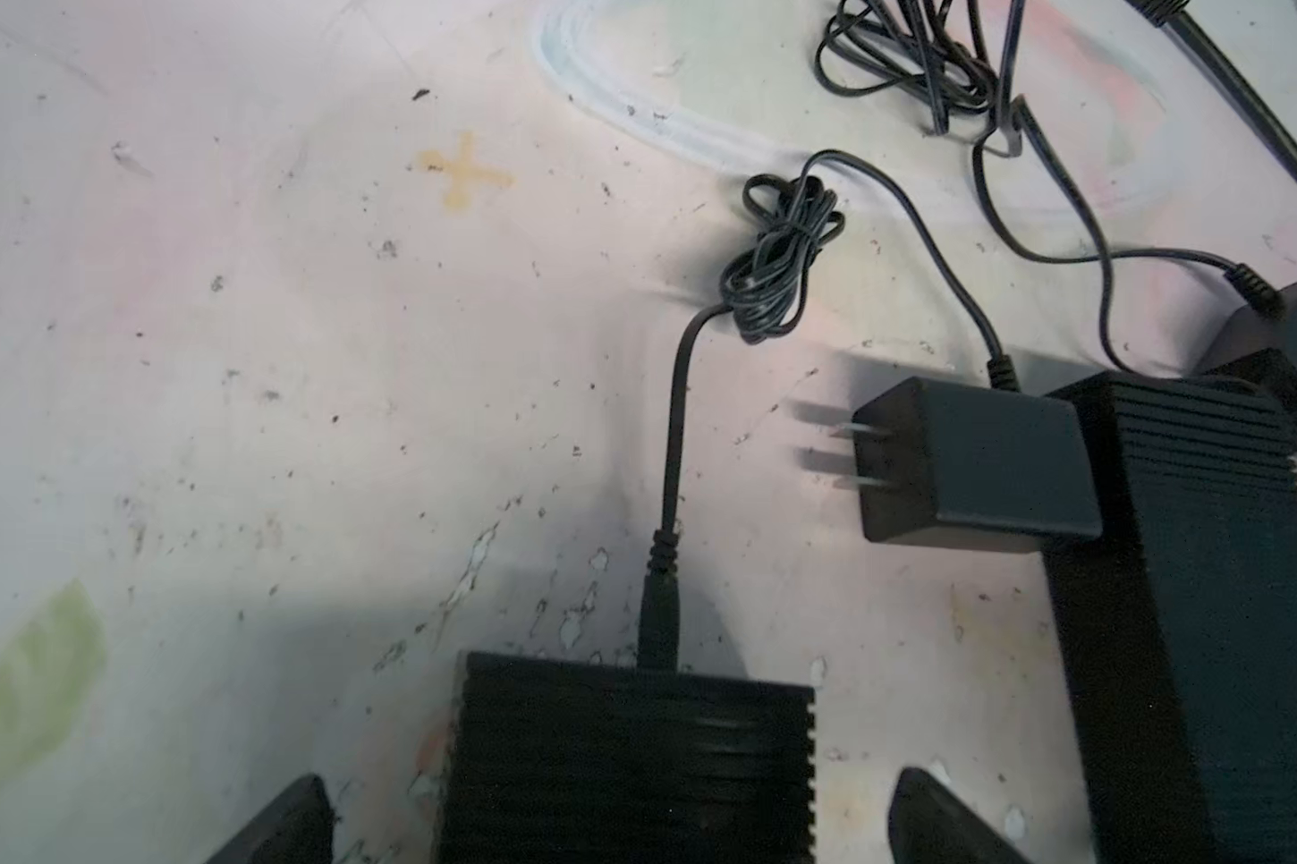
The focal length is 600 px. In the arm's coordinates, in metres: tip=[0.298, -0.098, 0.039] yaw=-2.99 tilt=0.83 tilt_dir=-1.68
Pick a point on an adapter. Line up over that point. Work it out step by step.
Adapter: pixel (971, 461)
Spot straight below the gripper: (590, 794)
Error right in the image ≈ 0.091 m
Error up in the image ≈ 0.061 m
Image right, in the arm's axes = (cos(yaw), sin(yaw)) = (cos(-2.99), sin(-2.99)) = (-0.989, -0.151)
Image up, in the arm's axes = (-sin(yaw), cos(yaw)) = (0.151, -0.989)
Move = error right · image right + error up · image up = 0.091 · (-0.989, -0.151) + 0.061 · (0.151, -0.989) = (-0.081, -0.074) m
Target = tip + move = (0.298, -0.098) + (-0.081, -0.074) = (0.217, -0.172) m
Distance to move = √((-0.081)² + (-0.074)²) = 0.110 m
Lined up already (within 0.02 m)? 0.110 ≥ 0.02, so no
